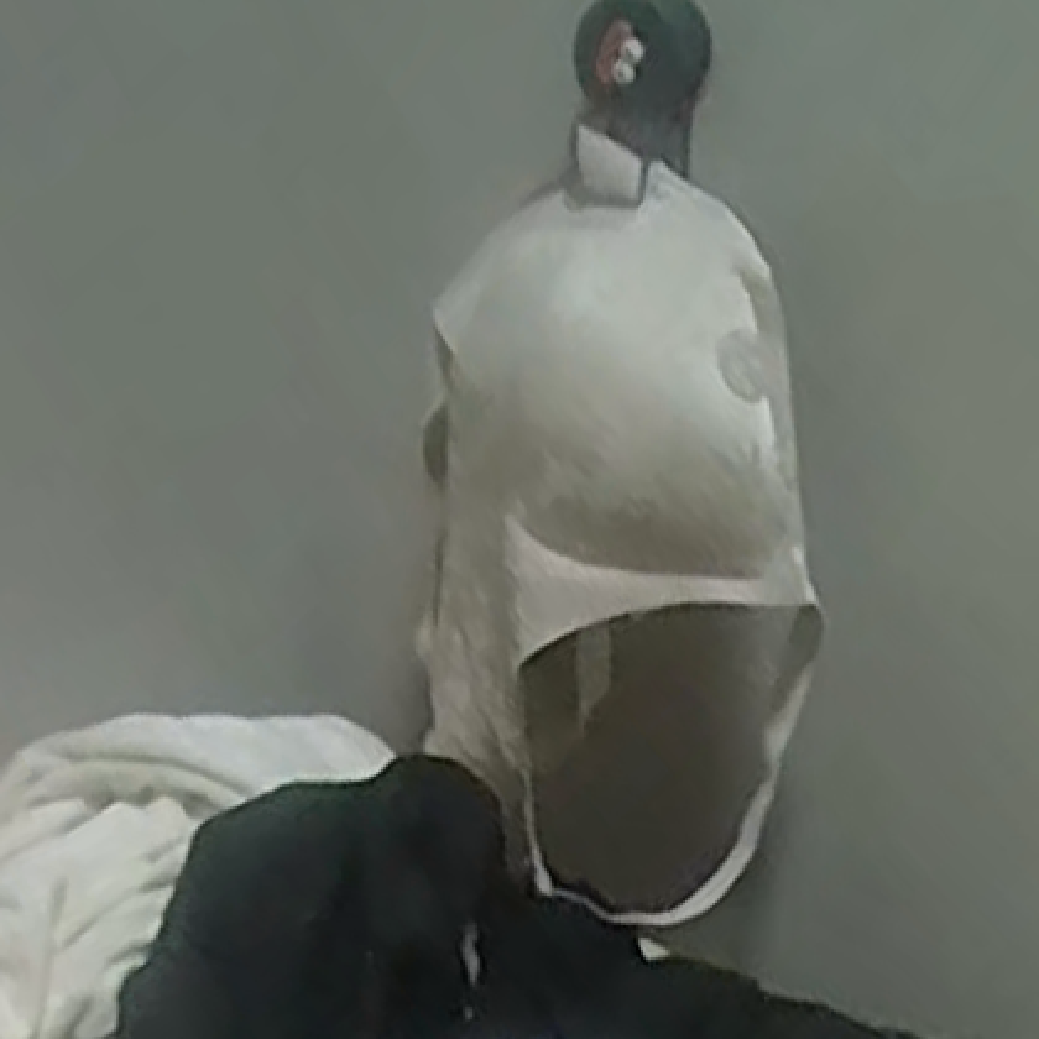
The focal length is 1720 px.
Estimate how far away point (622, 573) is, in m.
0.768
